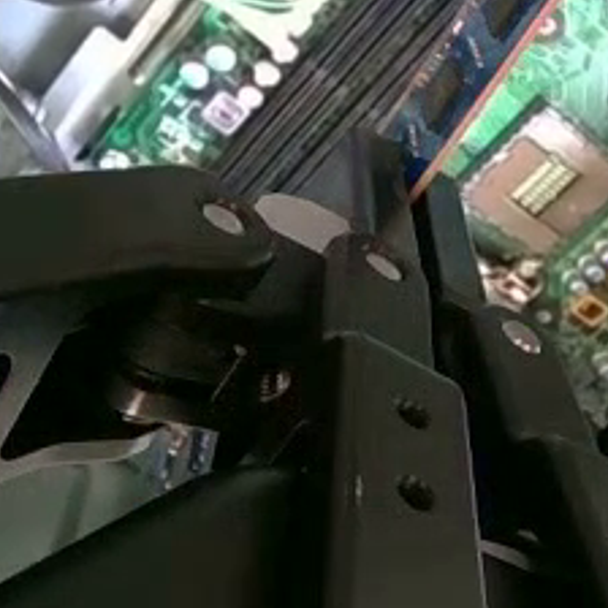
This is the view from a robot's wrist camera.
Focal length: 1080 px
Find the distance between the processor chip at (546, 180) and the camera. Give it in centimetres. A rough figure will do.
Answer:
34
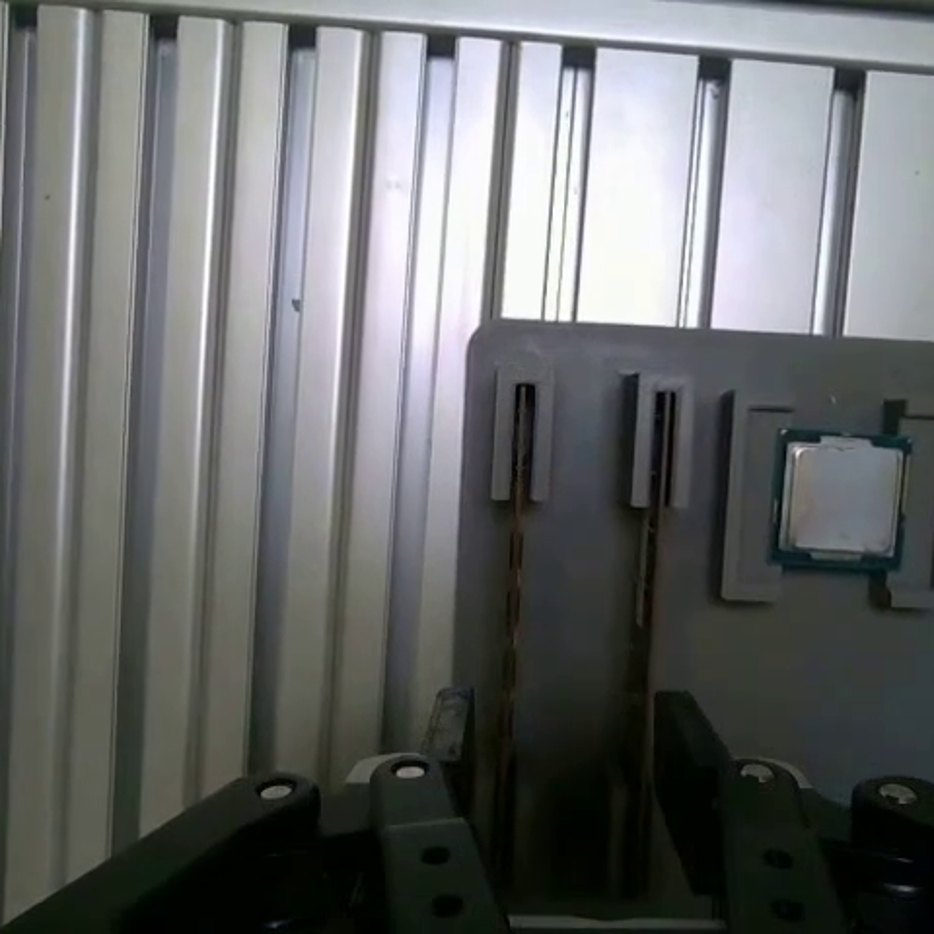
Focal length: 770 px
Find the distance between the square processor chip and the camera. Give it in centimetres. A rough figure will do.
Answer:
21
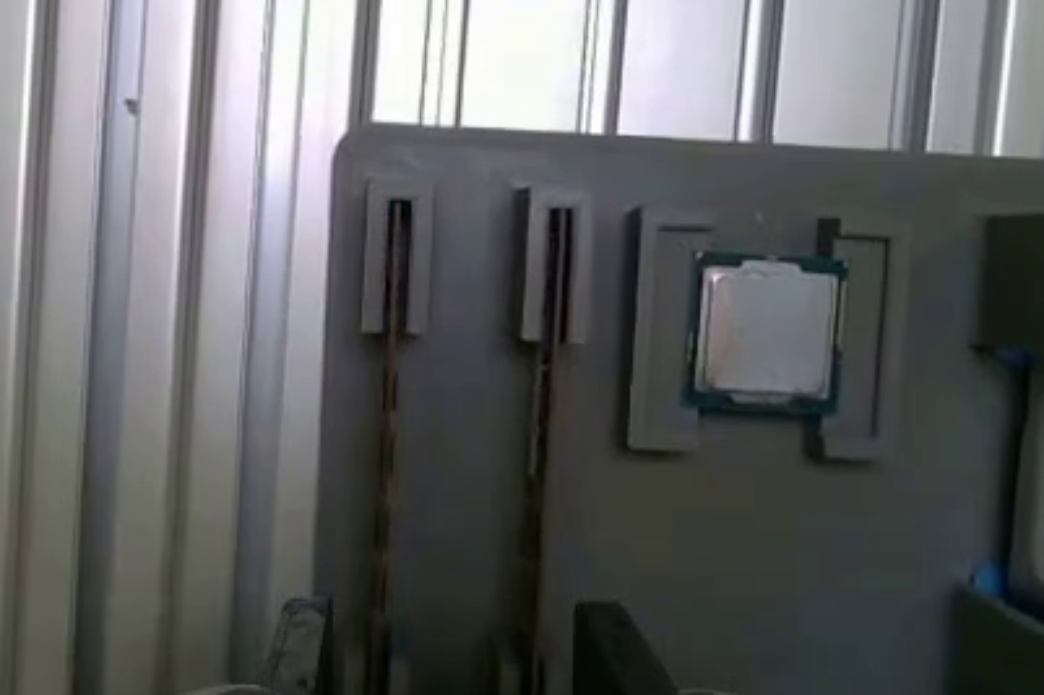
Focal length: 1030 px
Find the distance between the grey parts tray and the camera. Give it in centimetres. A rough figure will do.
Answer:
25
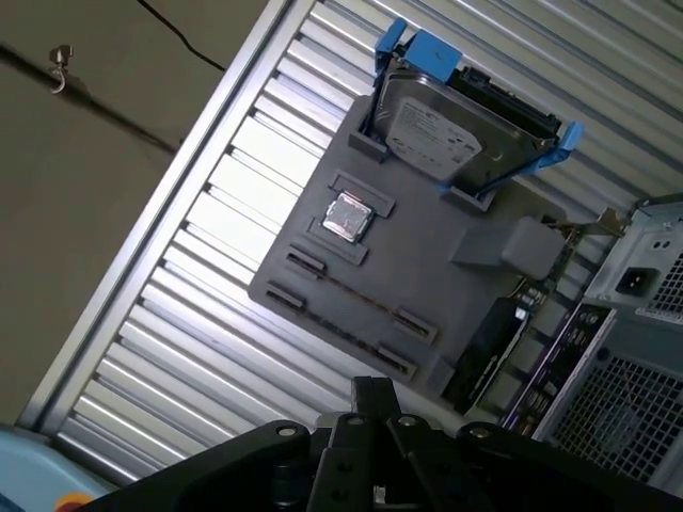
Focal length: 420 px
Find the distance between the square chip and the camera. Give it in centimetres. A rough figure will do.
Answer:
36
